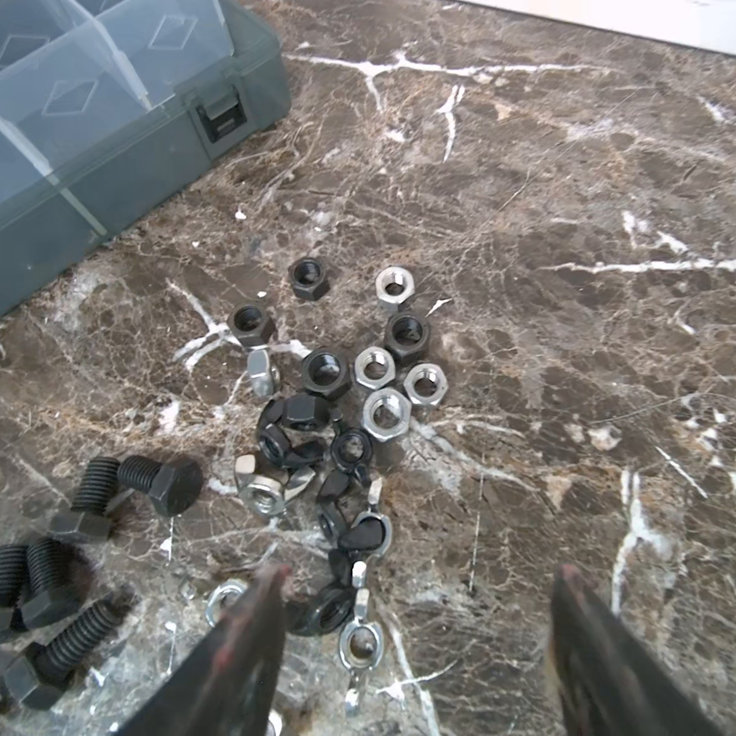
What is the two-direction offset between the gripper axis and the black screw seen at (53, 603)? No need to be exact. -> Move 15 centimeters to the left and 7 centimeters down.
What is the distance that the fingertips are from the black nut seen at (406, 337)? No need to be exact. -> It measures 15 centimeters.
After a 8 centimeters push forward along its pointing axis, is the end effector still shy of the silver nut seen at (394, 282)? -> Yes.
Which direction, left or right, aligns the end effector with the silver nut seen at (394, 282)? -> That's left.
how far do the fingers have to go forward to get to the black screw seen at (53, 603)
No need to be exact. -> Still 5 centimeters.
